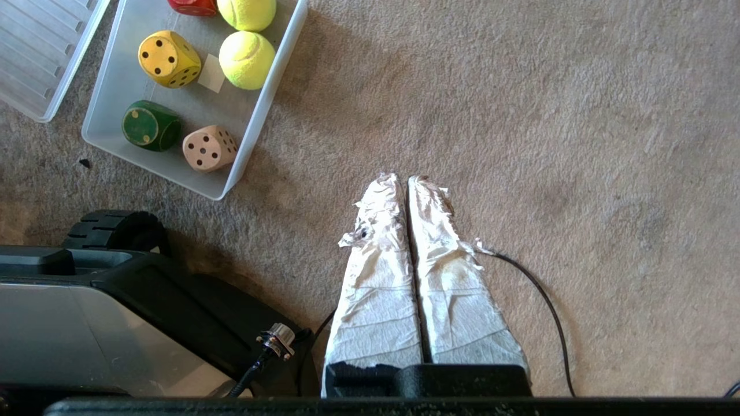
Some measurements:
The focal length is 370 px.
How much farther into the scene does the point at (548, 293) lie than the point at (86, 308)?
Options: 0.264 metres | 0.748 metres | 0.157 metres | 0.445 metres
0.264 metres
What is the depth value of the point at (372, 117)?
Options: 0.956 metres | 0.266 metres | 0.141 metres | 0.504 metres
0.504 metres
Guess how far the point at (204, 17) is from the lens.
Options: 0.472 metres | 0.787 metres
0.472 metres
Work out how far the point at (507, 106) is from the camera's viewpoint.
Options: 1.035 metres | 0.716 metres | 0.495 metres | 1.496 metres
0.495 metres
